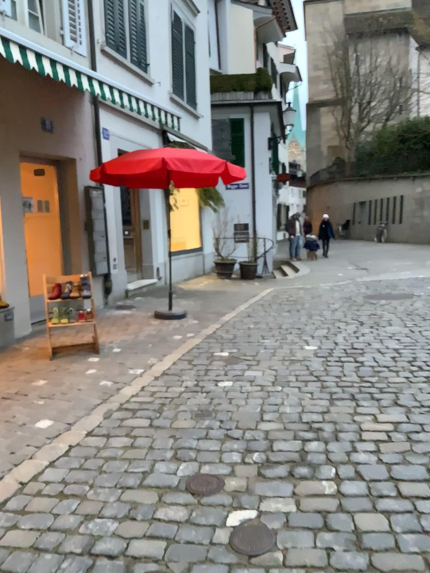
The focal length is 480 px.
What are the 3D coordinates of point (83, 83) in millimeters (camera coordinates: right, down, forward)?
(-1156, -1740, 4227)

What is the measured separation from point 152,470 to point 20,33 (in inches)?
121

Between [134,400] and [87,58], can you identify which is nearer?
[134,400]

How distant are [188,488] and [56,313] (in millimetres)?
2746

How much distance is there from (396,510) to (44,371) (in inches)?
120

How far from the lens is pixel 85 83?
4.25 meters

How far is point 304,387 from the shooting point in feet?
11.9

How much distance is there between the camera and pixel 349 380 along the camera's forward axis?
371 centimetres

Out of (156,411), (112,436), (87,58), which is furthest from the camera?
(87,58)

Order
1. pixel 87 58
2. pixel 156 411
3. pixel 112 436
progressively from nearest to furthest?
1. pixel 112 436
2. pixel 156 411
3. pixel 87 58

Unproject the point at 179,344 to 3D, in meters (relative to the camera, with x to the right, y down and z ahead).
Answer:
(-0.35, 0.65, 4.83)

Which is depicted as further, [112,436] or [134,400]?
[134,400]

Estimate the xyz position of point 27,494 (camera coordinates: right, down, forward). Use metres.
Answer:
(-0.93, 1.07, 2.38)

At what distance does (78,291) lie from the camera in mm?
4816

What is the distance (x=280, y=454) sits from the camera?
8.66 ft

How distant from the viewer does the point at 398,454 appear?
254cm

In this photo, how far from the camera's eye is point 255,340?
16.2ft

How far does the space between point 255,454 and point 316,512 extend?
60cm

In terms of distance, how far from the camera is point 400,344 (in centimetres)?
457

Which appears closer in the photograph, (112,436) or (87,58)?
(112,436)

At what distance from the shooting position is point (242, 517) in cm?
212

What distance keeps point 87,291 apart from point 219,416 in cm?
226

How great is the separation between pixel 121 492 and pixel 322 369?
7.08 ft
